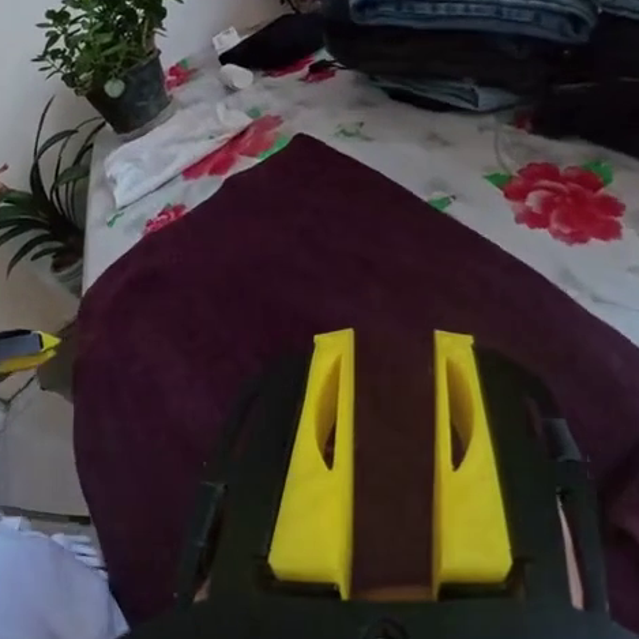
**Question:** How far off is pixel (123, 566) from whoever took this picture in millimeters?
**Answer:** 271

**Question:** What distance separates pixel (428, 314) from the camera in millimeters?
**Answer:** 327

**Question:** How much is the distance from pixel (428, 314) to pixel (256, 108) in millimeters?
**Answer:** 636

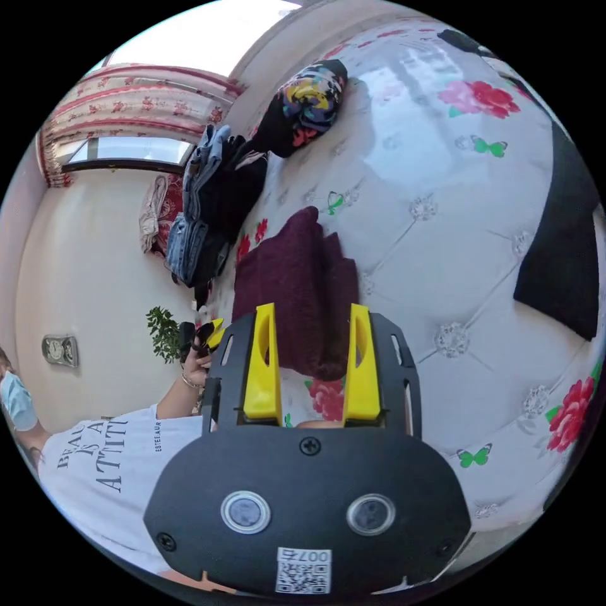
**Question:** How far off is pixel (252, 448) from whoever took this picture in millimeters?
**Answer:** 43

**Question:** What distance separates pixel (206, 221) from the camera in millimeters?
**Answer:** 633

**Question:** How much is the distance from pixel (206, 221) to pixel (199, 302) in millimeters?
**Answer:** 867

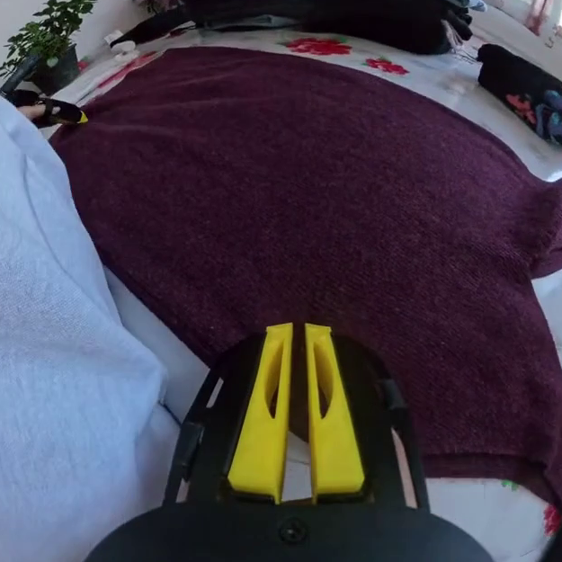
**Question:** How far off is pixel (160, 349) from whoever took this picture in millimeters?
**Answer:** 179

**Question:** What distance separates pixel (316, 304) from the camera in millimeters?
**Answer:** 173

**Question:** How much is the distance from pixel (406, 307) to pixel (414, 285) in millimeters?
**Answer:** 18

